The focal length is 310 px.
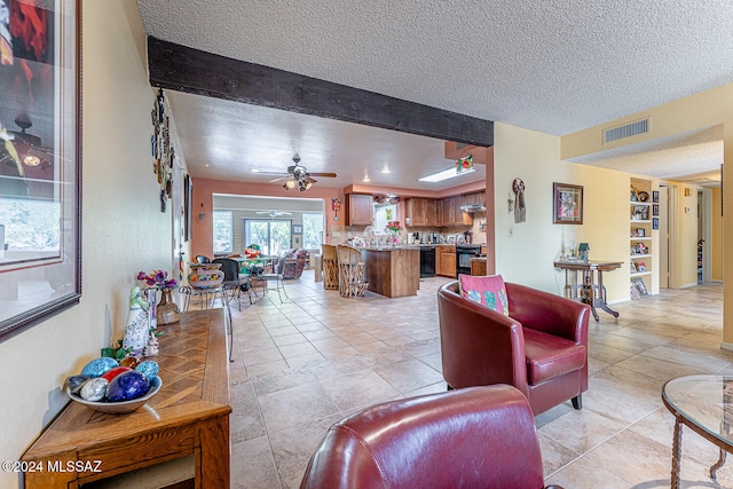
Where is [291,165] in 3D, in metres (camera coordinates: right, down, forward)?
(-1.36, -1.43, 5.55)

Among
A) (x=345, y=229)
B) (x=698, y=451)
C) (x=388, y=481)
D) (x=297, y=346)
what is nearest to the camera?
(x=388, y=481)

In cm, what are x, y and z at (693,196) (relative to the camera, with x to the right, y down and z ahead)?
(668, -98, 627)

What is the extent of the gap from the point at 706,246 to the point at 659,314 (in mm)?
4442

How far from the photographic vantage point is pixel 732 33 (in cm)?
209

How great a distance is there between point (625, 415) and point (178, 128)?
16.4ft

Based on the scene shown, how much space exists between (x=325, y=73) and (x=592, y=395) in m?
3.16

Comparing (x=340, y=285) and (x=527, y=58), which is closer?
(x=527, y=58)

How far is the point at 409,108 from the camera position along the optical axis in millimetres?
3102

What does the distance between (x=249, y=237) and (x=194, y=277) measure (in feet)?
28.5

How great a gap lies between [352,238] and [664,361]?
6.26m

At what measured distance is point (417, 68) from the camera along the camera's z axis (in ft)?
8.14

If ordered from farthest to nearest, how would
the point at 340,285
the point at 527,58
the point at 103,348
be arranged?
the point at 340,285, the point at 527,58, the point at 103,348

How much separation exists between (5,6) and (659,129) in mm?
4703

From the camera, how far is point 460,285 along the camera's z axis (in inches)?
90.2

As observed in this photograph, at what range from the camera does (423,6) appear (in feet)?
5.93

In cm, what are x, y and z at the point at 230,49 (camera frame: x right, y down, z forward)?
(-99, -142, 224)

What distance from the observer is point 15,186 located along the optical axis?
64 centimetres

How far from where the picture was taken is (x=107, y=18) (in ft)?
4.08

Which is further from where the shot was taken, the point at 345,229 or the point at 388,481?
the point at 345,229

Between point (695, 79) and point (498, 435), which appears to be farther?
point (695, 79)

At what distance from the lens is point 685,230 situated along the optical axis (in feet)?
20.1

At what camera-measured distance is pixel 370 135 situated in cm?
403
